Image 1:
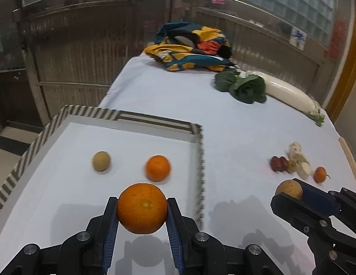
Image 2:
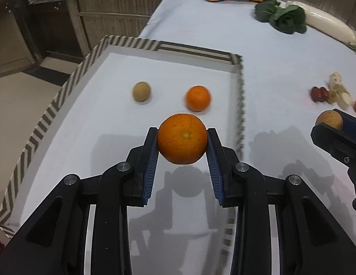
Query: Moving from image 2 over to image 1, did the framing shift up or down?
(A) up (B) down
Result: A
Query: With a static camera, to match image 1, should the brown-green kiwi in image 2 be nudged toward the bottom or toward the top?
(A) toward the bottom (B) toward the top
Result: A
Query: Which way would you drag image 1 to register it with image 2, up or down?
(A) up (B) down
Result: A
